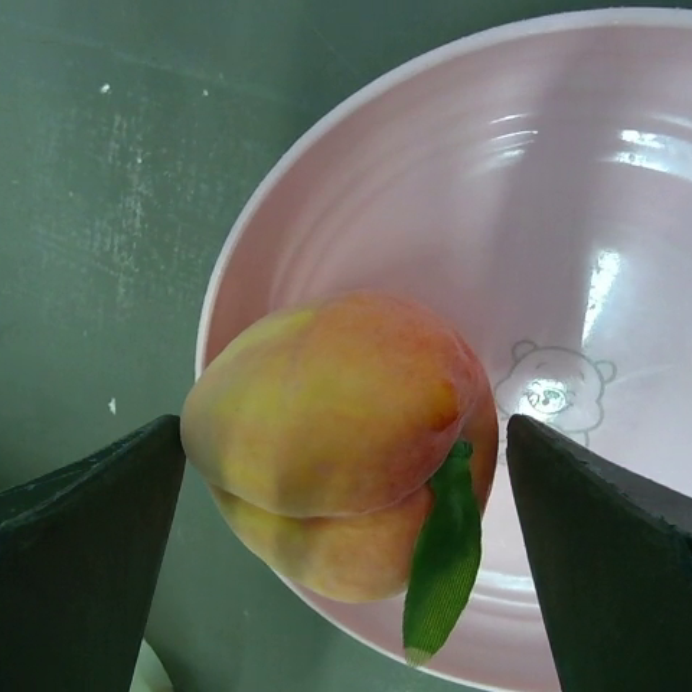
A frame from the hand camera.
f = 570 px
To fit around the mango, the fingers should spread 2.7 inches.
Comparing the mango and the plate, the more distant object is the plate.
